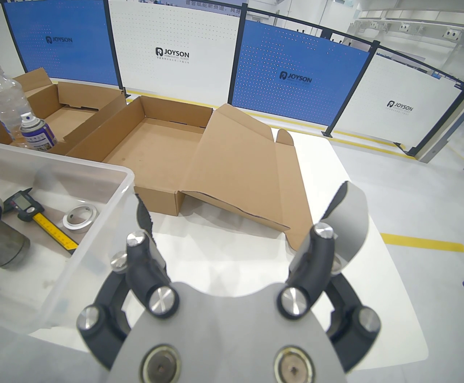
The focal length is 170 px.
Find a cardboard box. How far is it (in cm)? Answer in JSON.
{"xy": [231, 165], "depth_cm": 35.9}
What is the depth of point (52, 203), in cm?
28.7
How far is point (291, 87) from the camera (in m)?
2.146
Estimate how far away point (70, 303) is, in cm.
15.8
